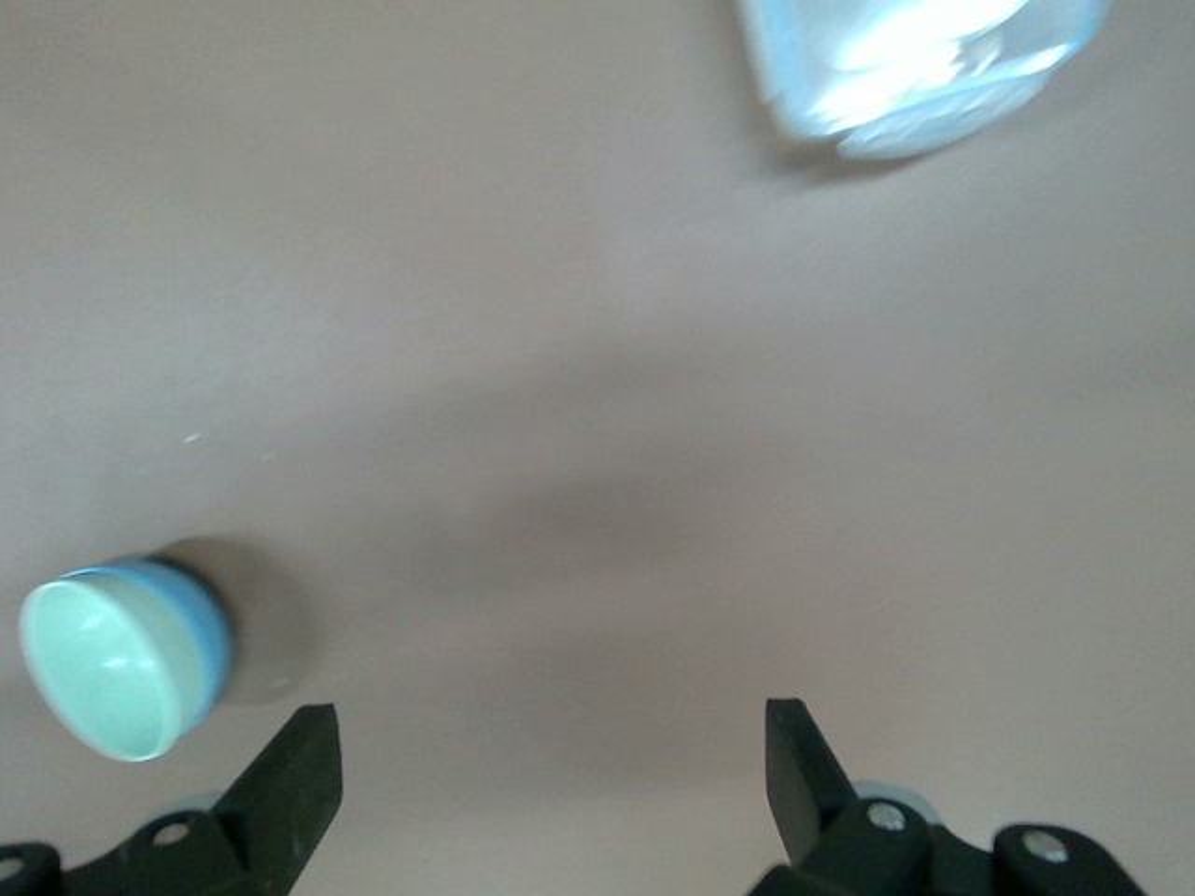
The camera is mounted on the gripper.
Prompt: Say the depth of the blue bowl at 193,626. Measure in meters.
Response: 0.485

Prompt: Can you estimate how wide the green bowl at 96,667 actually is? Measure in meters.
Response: 0.132

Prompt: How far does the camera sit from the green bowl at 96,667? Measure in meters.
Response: 0.507

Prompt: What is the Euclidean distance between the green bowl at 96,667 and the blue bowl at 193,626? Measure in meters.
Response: 0.092

